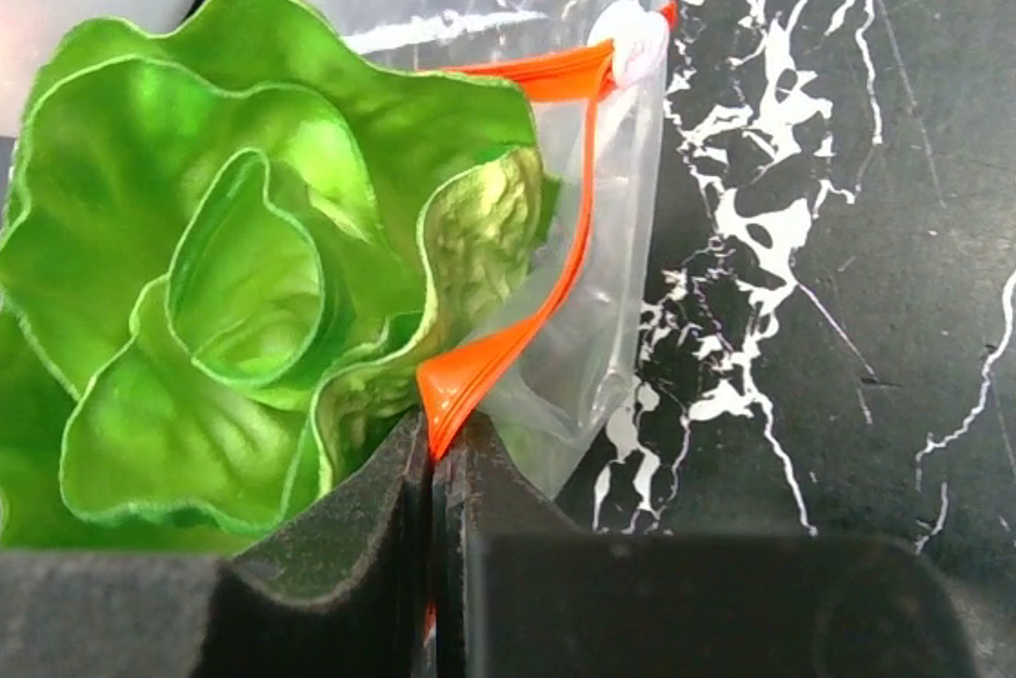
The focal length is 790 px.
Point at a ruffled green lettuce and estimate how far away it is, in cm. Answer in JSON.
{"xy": [280, 204], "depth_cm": 13.9}
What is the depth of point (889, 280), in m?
0.205
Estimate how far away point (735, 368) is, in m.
0.230
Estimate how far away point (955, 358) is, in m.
0.195
